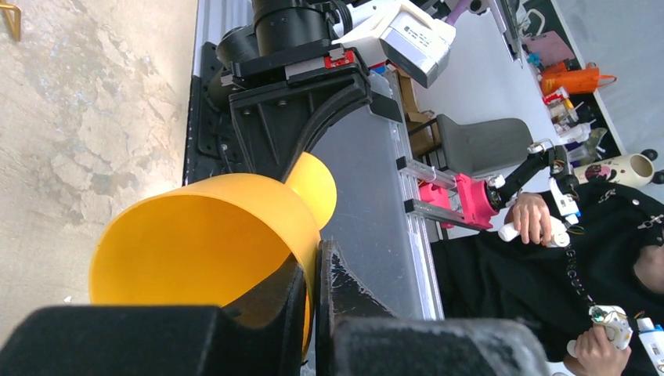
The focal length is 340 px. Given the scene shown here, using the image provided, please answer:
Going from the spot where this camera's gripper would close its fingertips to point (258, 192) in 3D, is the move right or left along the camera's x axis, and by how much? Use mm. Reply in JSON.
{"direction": "left", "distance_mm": 22}

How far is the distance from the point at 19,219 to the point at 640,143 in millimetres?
2837

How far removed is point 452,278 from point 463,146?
159.9cm

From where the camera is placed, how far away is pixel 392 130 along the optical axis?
88.2cm

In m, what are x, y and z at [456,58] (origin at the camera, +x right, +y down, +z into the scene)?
(1.011, -1.120, 2.825)

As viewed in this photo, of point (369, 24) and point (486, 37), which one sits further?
point (486, 37)

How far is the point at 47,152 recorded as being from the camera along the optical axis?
0.344 metres

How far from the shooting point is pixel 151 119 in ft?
1.431

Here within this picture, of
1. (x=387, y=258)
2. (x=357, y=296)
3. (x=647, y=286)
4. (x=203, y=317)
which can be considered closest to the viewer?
(x=203, y=317)

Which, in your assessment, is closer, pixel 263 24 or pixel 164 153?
pixel 263 24

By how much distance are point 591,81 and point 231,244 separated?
2838mm

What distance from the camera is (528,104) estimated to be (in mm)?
2395

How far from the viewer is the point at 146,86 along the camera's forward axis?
0.445 m

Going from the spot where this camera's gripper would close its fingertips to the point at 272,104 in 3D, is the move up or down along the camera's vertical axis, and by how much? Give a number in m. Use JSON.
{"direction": "up", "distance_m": 0.089}

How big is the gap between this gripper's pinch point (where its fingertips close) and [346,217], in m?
0.490

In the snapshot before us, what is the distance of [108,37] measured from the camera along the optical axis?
0.430 meters

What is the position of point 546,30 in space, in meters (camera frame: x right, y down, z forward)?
(1.612, -1.234, 2.565)

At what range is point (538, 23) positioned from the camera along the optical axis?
261.6cm

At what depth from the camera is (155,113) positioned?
1.450 feet

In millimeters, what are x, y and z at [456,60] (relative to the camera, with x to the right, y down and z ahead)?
(1009, -1098, 2819)

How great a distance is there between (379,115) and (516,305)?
0.649 meters

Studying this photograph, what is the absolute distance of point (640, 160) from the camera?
1.918 meters

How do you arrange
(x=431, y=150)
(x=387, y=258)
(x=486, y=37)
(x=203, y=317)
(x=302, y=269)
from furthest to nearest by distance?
1. (x=486, y=37)
2. (x=431, y=150)
3. (x=387, y=258)
4. (x=302, y=269)
5. (x=203, y=317)

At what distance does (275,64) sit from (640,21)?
3.038m

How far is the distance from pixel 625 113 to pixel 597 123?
150 mm

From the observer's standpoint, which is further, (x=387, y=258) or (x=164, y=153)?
(x=387, y=258)

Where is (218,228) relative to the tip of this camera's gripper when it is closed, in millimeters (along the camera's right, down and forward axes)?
(-47, -8, 6)
